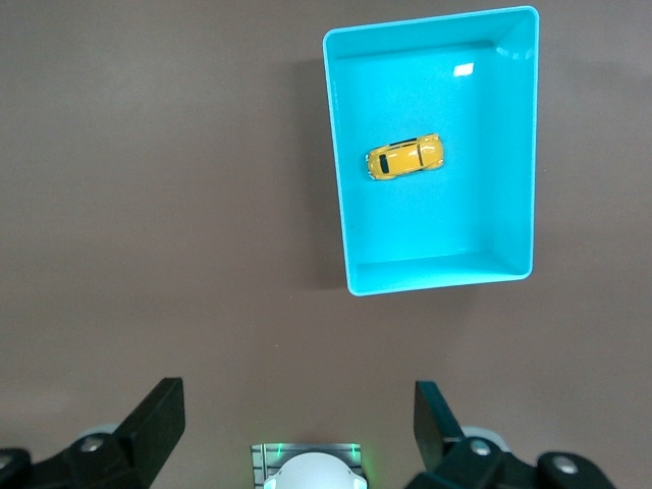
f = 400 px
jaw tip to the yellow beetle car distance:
17 inches
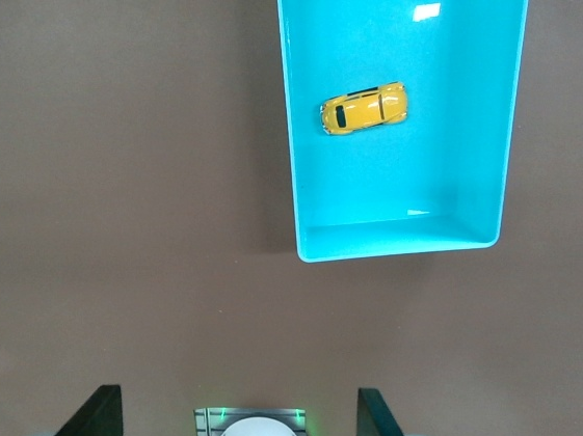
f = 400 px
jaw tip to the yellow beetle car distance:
17 inches
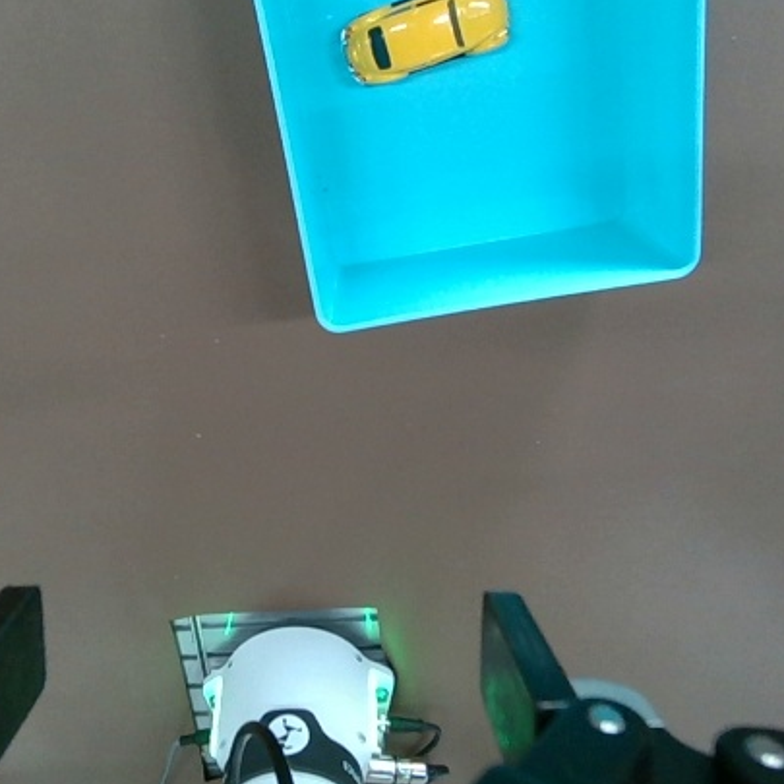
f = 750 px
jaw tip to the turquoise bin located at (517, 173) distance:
17 inches
